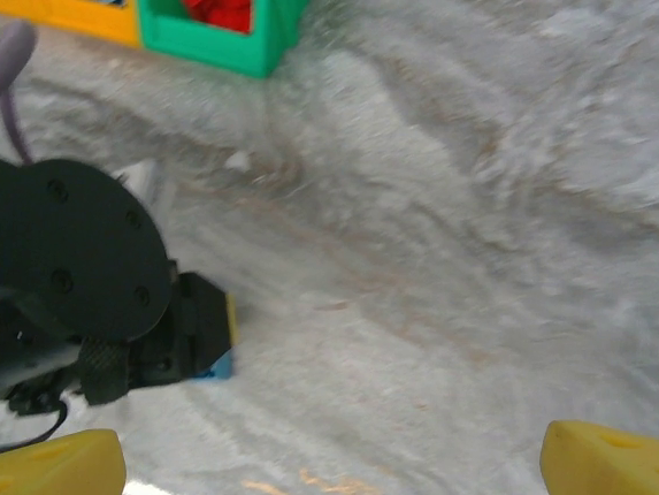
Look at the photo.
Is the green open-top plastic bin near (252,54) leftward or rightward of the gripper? Hmm, left.
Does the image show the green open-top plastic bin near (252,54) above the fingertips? Yes.
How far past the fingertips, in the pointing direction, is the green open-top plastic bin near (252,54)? Around 322 millimetres to go.
